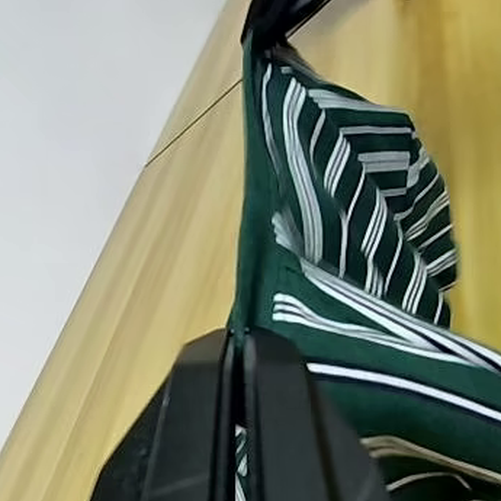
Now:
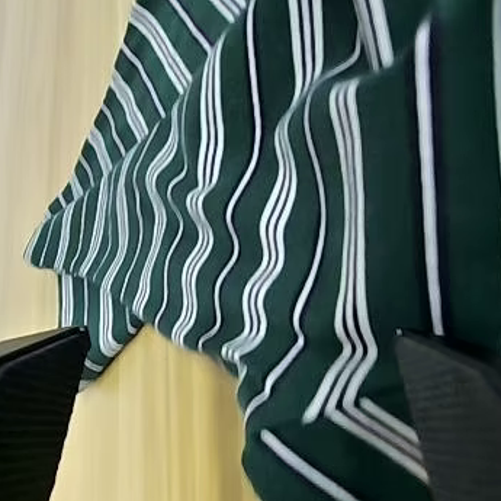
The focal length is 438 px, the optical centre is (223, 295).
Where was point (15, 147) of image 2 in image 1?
[183, 320]
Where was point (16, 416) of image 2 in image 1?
on the gripper
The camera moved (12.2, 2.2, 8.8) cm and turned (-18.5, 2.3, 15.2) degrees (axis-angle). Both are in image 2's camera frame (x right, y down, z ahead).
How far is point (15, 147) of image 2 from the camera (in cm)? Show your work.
Same point in image 1: (183, 320)
Lens distortion: small
Without the rotation = (183, 320) rotated by (18.5, -2.3, -15.2) degrees = (153, 190)
Parallax in x = 153 - 15 = 138 px
Pixels from centre = 153 - 223 = -70 px
Depth = (focal length * move right - pixels from centre * move ahead) / parallax = (438 * 12.2 - (-70) * 8.8) / 138 = (5343.6 - (-616)) / 138 = 5959.6 / 138 = 43.2 cm
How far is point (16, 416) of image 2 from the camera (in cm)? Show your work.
Same point in image 1: it moves with the camera, so can't triangulate
Estimated depth: about 6.9 cm
